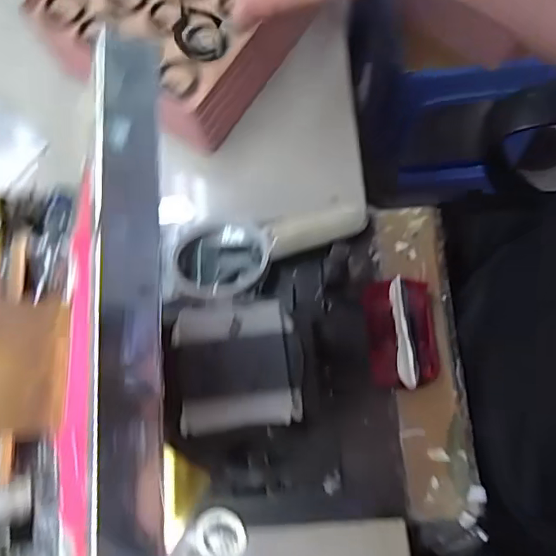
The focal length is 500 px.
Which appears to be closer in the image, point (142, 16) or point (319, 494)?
point (319, 494)

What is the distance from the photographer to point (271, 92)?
1.563 ft

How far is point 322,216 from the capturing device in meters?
0.41

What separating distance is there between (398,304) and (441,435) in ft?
0.36

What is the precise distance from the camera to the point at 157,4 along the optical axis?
1.428 feet

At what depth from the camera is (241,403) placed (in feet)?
1.09

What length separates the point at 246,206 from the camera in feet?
1.47

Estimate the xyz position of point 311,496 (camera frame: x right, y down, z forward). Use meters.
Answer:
(0.027, 0.167, 0.378)

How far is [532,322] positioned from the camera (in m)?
0.41

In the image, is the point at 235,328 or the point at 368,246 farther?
the point at 368,246

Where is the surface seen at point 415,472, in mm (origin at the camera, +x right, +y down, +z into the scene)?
(108, 152, 383)

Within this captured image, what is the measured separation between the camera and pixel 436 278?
0.42 m

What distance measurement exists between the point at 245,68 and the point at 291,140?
0.262 feet

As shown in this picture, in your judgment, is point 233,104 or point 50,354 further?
point 233,104

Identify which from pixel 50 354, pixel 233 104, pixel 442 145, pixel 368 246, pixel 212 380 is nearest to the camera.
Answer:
pixel 50 354

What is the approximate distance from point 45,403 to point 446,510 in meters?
0.30

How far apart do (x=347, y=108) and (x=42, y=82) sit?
14.83 inches

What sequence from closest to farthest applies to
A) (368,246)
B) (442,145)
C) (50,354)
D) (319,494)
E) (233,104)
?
(50,354), (319,494), (368,246), (233,104), (442,145)

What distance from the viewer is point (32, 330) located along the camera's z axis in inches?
10.77

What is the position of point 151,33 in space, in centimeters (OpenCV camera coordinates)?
(-10.5, -20.4, 42.9)

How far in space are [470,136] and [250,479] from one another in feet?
2.80

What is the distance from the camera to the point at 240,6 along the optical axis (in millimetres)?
327

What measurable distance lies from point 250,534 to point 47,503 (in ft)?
0.51
